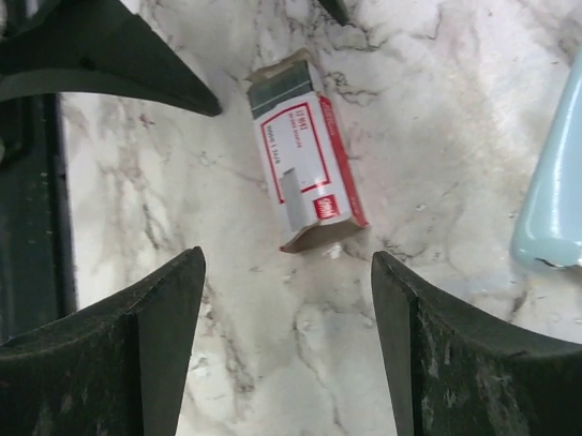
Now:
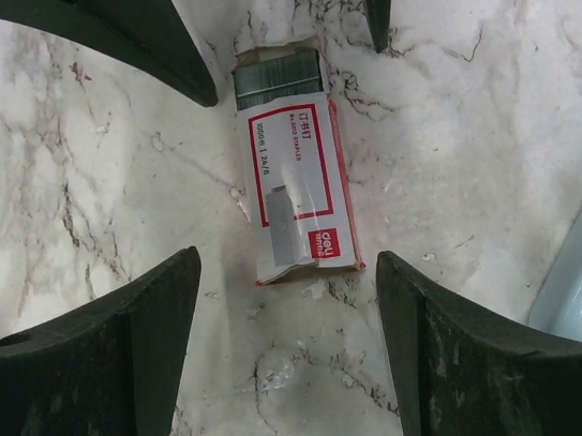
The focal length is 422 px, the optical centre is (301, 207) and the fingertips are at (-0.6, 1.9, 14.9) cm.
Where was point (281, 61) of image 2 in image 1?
[280, 75]
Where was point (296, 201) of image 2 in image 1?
[301, 179]
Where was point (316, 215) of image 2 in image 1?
[317, 186]
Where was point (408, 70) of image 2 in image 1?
[385, 58]
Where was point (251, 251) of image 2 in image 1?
[278, 227]
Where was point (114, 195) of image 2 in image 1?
[178, 206]
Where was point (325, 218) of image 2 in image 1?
[324, 187]
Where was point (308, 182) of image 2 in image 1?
[308, 162]
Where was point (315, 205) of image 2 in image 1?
[316, 178]
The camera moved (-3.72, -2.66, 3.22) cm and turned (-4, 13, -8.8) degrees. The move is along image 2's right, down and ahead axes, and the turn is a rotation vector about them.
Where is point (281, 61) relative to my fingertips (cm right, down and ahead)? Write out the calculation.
Match in image 1: (280, 75)
Lens distortion: small
With the camera's turn undone = (280, 75) rotated by (4, -13, 8.8) degrees = (204, 28)
Parallax in x = 204 − 281 = -77 px
Pixels from centre = 204 − 301 = -97 px
Depth = (focal length × move right − pixels from centre × move ahead) / parallax = (422 × (-3.72) − (-97) × 3.22) / (-77) = (-1569.84 − (-312.34)) / (-77) = -1257.5 / (-77) = 16.3 cm
Right of the camera = (x − centre x) × depth / focal length = (281 − 301) × 16.3 / 422 = -0.8 cm
Down from the camera = (y − centre y) × depth / focal length = (61 − 207) × 16.3 / 422 = -5.6 cm
Offset = (right, down, depth) − fingertips = (-0.8, -5.6, 16.3) − (-0.6, 1.9, 14.9) = (-0.2, -7.5, 1.4) cm
Between the fingers? no
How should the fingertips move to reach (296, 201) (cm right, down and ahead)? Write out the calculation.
Match in image 1: (301, 179)
Lens distortion: small
With the camera's turn undone = (301, 179) rotated by (4, -13, 8.8) degrees = (210, 141)
Parallax in x = 210 − 296 = -86 px
Pixels from centre = 210 − 301 = -91 px
Depth = (focal length × move right − pixels from centre × move ahead) / parallax = (422 × (-3.72) − (-91) × 3.22) / (-86) = (-1569.84 − (-293.02)) / (-86) = -1276.82 / (-86) = 14.8 cm
Right of the camera = (x − centre x) × depth / focal length = (296 − 301) × 14.8 / 422 = -0.2 cm
Down from the camera = (y − centre y) × depth / focal length = (201 − 207) × 14.8 / 422 = -0.2 cm
Offset = (right, down, depth) − fingertips = (-0.2, -0.2, 14.8) − (-0.6, 1.9, 14.9) = (0.4, -2.1, -0.1) cm
Between the fingers? no
